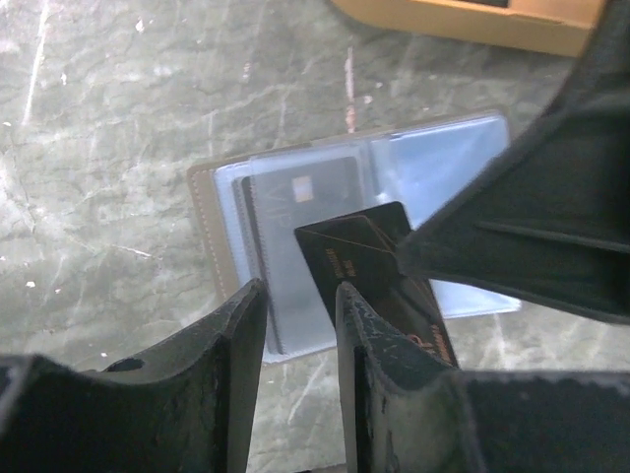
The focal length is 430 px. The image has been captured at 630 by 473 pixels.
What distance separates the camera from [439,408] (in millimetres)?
35

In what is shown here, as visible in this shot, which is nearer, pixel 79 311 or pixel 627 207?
pixel 627 207

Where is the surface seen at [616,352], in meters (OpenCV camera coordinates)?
(0.193, 0.074, 0.267)

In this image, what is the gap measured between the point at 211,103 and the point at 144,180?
1.80 inches

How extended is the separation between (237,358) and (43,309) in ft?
0.462

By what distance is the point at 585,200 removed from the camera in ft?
0.397

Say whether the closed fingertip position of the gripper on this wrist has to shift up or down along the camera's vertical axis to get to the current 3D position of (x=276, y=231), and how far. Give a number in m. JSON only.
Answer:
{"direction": "up", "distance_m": 0.021}

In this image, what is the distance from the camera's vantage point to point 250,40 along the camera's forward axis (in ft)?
0.627

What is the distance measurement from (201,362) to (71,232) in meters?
0.141

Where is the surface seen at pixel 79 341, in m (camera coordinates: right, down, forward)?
(-0.108, 0.048, 0.194)

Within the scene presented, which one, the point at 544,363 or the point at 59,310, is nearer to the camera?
the point at 59,310

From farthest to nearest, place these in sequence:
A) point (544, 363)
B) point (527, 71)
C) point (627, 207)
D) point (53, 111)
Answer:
point (544, 363) > point (527, 71) > point (53, 111) > point (627, 207)

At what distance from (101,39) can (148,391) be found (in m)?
0.180

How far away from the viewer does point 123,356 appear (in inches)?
7.86

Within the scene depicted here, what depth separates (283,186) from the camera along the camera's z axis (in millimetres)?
189

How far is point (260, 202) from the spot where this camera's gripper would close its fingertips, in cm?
5.4

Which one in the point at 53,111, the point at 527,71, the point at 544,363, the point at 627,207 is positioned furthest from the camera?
the point at 544,363

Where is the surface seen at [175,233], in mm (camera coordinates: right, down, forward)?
(-64, -2, 196)

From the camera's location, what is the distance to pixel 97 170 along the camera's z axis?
0.185m

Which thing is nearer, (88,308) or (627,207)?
(627,207)

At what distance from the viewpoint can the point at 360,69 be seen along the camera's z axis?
0.204 m

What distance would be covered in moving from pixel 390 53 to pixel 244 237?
4.47 inches

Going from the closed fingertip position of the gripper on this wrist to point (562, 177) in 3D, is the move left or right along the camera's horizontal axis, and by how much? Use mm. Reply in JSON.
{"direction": "right", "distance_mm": 77}

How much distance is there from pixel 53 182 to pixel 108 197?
23 mm

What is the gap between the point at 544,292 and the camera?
138 millimetres

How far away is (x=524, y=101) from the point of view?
0.742 ft

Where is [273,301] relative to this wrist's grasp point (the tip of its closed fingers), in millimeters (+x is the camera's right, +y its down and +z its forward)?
(-14, 12, 49)
